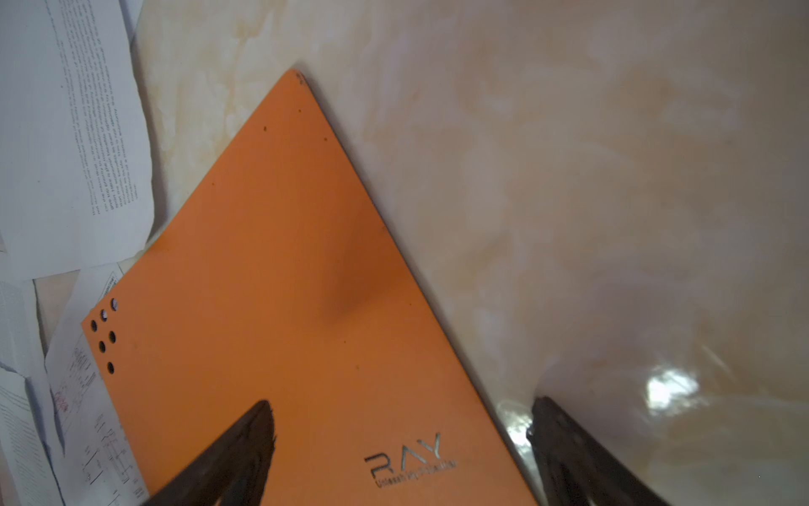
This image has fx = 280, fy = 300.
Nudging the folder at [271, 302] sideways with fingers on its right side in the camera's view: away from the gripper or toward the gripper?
away from the gripper

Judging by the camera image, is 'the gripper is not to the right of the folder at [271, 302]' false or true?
false

